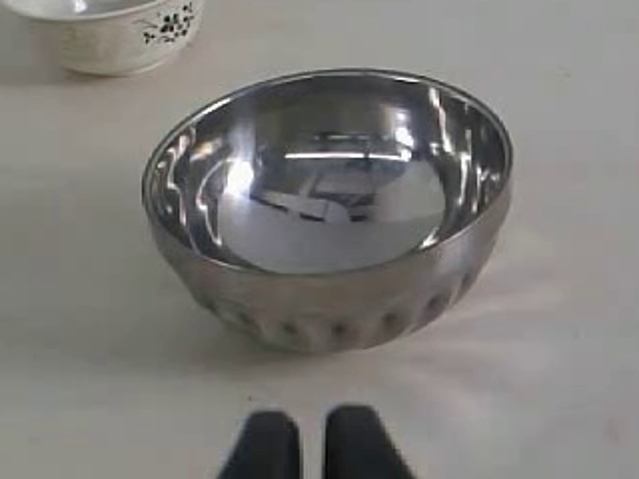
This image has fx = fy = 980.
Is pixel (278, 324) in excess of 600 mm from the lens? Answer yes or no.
no
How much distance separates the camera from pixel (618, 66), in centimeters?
Roughly 53.2 cm from the viewpoint.
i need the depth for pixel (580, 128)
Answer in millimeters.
Maybe 485 mm.
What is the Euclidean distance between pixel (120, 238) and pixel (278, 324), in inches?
About 5.7 in apart.
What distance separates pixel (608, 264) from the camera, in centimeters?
The camera is 40.1 cm from pixel (608, 264).
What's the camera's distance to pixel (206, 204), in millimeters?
Pixel (206, 204) sits about 376 mm away.
